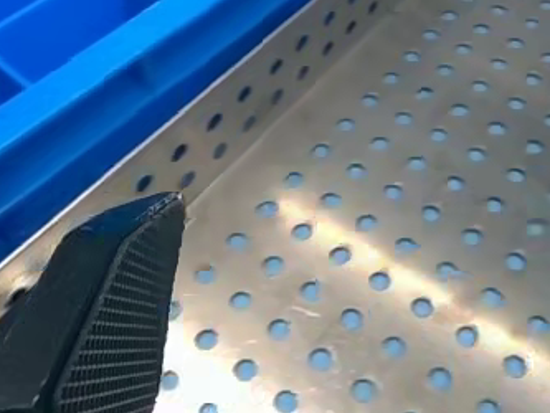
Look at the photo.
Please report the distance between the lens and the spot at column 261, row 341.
about 7.9 in
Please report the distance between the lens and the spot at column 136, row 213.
about 3.5 in
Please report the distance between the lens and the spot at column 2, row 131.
about 6.7 in
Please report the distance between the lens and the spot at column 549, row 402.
about 7.3 in
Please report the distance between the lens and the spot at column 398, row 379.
about 7.5 in
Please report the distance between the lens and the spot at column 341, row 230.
about 8.7 in
